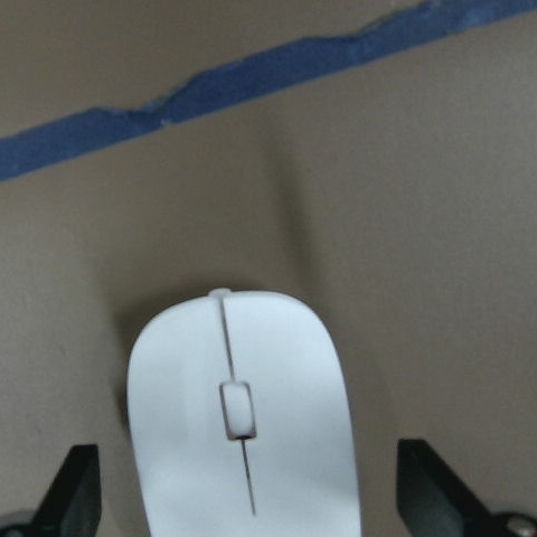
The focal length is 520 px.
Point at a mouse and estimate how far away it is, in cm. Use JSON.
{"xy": [241, 420], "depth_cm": 13.2}
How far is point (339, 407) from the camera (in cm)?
13.3
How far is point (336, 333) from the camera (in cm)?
14.9
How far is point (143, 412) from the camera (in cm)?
13.4
